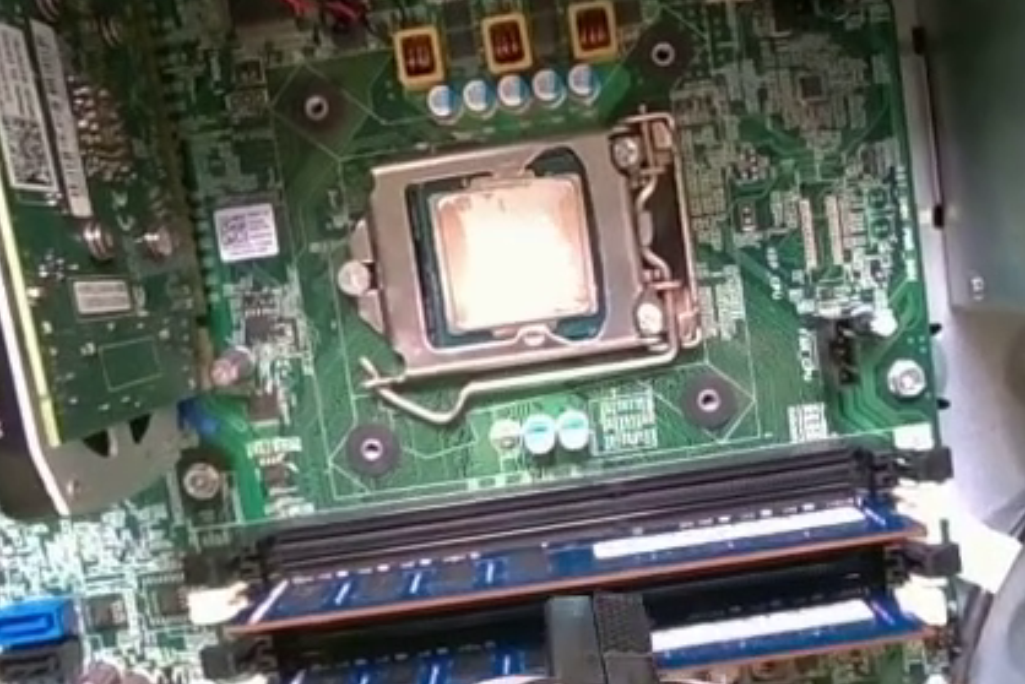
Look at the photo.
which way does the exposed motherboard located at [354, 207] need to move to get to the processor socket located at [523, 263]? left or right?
right
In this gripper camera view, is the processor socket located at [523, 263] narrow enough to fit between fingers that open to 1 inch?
no
